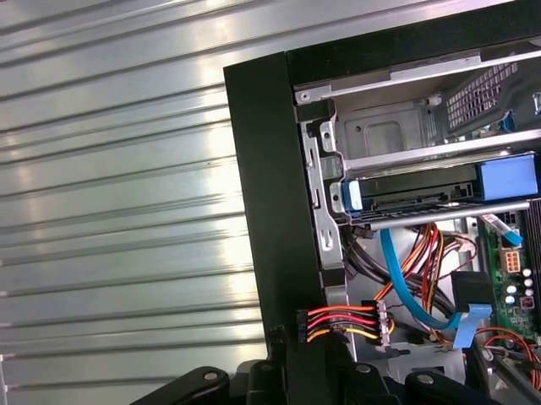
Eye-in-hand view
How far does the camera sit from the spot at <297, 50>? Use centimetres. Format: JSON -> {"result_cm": 17.6}
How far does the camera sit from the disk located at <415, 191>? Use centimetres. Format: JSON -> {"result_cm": 18.9}
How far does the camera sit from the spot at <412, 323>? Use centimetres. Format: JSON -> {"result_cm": 33.0}
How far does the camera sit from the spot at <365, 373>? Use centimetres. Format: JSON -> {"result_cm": 10.4}
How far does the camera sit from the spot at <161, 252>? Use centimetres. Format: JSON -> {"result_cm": 37.8}
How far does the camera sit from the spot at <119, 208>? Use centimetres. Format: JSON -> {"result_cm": 38.3}
